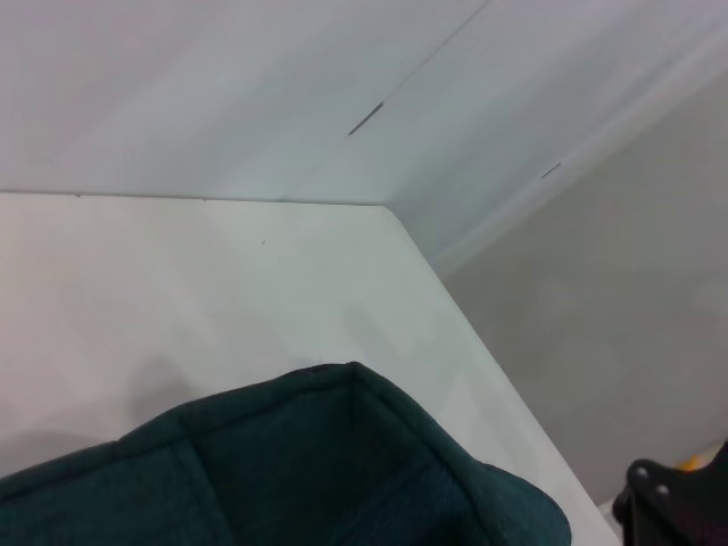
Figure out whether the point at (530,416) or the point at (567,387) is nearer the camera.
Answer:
the point at (530,416)
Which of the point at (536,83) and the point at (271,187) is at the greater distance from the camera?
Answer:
the point at (536,83)
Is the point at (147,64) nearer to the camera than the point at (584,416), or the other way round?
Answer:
the point at (147,64)
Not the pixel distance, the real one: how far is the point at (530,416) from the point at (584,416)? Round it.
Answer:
71 cm
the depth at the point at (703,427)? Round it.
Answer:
144 cm
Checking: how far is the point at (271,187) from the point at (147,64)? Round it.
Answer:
26 cm
